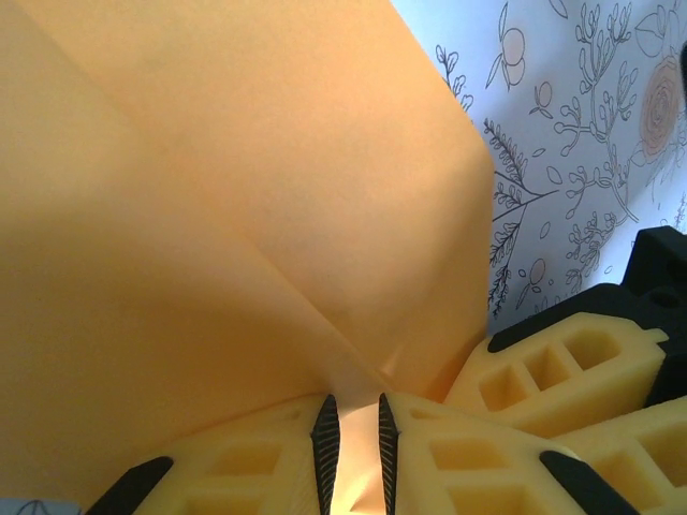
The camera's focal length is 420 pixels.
What left/right and up/down correction puts the paper at (236, 215) dead ahead of the jaws, in mm? Reply in plain English.
To center the paper at (236, 215) on the tool axis, the gripper moves 20 mm left and 48 mm up.
How far forward along the tool axis does the cloth at (580, 118) sit relative to the gripper's fingertips, in mm? Reply in plain English.
For the fingertips to be even with the cloth at (580, 118), the arm must advance 69 mm.
Where does the cloth at (580, 118) lie vertically with respect to the gripper's line of approach, according to the wrist camera, in mm? Reply in plain English.
According to the wrist camera, the cloth at (580, 118) sits relative to the claw's center line at 54 mm up.
How big is the sideways gap from the hand to the cloth at (580, 118), and which way, in mm? Reply in plain English.
To be in line with the cloth at (580, 118), the fingertips should slide 72 mm right.
